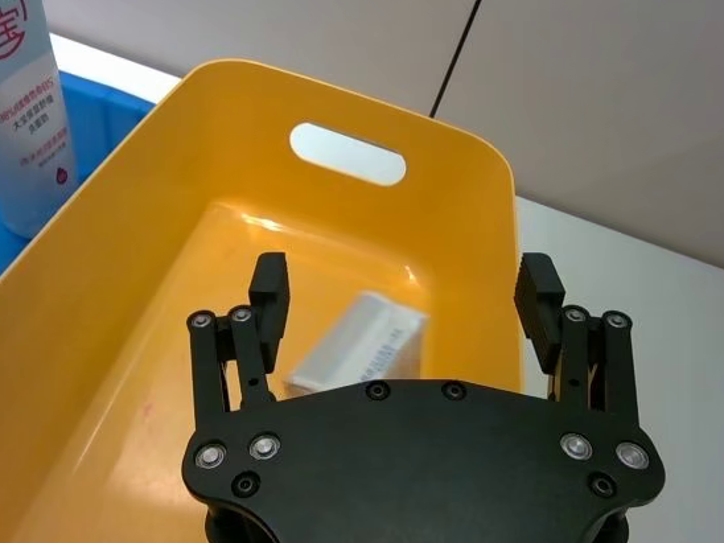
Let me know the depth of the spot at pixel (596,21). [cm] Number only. 35.2
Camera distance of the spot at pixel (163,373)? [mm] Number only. 294
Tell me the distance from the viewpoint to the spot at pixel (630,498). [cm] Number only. 10.2
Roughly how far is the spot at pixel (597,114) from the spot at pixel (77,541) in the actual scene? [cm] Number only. 42.6
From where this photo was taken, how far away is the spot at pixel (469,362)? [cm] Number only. 28.1
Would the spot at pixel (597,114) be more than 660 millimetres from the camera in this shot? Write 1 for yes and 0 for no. 0
